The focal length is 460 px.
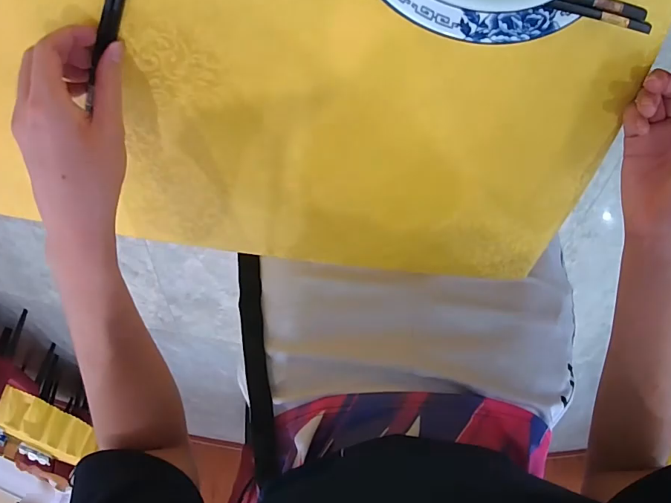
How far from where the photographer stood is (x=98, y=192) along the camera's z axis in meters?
0.255

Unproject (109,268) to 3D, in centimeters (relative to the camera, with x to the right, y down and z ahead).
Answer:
(-15.1, 1.5, 28.0)

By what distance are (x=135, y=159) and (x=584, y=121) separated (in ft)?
1.150

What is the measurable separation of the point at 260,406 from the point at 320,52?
386mm

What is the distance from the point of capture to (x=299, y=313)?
0.519m

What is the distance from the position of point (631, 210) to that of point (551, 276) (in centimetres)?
25.2

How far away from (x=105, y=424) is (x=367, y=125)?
0.315 metres

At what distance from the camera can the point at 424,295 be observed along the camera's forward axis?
0.506m

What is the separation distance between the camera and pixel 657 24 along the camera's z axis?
21.8 centimetres

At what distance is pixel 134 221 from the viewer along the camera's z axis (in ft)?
1.361

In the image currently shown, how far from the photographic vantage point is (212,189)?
37.4cm

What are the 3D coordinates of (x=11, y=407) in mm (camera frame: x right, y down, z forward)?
(-2096, 1109, 2333)

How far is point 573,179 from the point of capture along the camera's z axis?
33.2 centimetres

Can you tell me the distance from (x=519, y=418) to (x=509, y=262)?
181mm

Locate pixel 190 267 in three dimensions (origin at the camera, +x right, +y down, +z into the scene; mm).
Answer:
(-617, 74, 1887)

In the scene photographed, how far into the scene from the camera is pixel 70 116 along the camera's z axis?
22.6cm

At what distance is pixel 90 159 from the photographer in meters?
0.243
